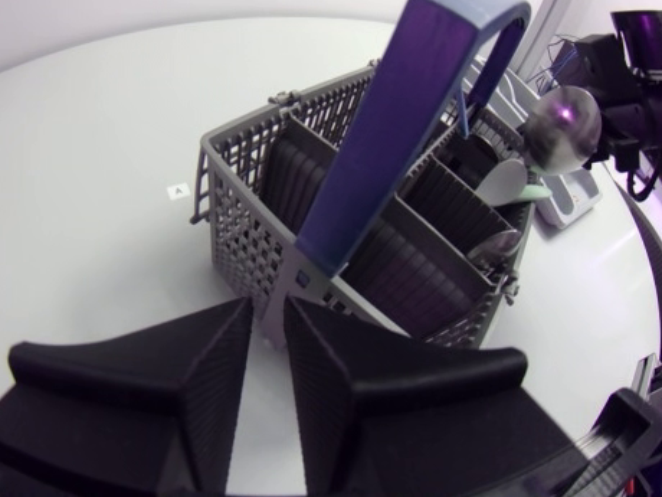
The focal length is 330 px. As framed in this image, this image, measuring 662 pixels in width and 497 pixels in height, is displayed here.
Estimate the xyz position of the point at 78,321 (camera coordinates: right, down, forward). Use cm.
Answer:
(-16.9, 5.6, 17.1)

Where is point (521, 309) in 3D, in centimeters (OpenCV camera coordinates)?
(20.2, 6.6, 29.7)

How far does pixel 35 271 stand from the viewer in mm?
172

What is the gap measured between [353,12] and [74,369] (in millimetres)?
791

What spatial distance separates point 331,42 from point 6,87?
539mm

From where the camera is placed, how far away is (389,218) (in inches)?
6.71

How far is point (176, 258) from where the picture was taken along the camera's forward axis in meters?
0.22

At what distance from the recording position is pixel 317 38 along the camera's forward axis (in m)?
0.48

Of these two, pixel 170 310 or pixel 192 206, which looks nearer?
pixel 170 310

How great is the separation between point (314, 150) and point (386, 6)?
71.6 cm

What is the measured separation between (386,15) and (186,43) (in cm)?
52.5

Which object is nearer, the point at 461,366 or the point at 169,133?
the point at 461,366

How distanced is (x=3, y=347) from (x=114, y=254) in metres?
0.12

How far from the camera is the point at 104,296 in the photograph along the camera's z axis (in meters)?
0.19

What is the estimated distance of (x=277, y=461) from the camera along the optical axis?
6.81 inches

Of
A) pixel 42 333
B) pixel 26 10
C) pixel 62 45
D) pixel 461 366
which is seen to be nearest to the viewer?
pixel 461 366

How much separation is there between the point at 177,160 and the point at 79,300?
15.3cm

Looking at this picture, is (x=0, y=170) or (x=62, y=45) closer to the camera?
(x=0, y=170)

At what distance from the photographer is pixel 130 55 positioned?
333mm

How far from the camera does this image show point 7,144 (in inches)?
8.20

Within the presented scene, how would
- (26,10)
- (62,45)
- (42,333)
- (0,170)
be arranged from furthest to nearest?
(62,45) > (26,10) > (0,170) > (42,333)

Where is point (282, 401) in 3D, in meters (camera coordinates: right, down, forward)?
(-0.027, 0.100, 0.195)

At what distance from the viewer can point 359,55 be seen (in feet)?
1.58
